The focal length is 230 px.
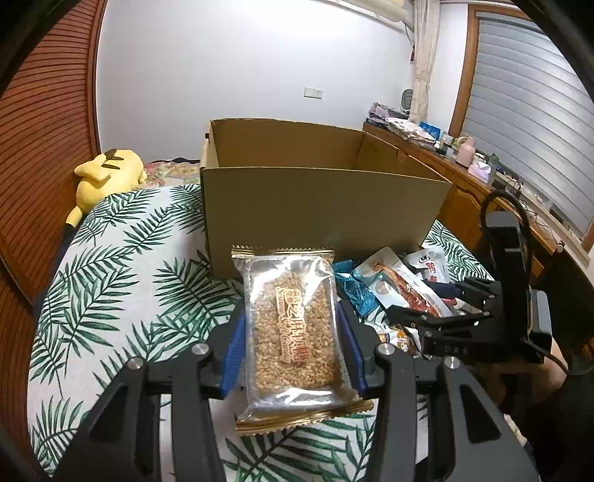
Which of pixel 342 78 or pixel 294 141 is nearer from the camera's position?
pixel 294 141

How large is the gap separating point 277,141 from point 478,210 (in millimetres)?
1296

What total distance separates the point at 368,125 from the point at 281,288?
2.281m

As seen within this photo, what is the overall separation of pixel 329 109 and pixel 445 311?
6.920 feet

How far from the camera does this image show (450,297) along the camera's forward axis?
0.701 ft

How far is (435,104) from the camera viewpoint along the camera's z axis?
4.809 feet

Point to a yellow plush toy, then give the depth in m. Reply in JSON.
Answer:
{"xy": [105, 174], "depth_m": 0.605}

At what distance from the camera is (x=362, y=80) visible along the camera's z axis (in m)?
1.670

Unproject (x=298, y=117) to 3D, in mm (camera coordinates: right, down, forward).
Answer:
(33, -1155, 1815)

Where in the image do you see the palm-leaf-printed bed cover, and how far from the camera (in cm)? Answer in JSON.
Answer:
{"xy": [111, 282], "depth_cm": 19.2}

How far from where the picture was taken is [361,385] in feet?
0.213

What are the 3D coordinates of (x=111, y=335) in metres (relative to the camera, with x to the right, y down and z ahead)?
(-0.172, 0.084, 0.149)

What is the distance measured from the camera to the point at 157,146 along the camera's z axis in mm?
1562

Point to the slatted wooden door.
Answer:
(41, 149)

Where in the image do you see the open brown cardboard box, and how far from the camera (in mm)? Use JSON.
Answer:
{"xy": [319, 199], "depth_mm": 197}

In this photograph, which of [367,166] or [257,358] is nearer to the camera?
[257,358]

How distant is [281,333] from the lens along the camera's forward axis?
10.7 cm

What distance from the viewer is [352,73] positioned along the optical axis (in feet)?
5.268

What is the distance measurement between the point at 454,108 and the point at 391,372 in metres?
2.164

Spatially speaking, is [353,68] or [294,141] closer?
[294,141]

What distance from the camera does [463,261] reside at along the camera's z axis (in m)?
0.326
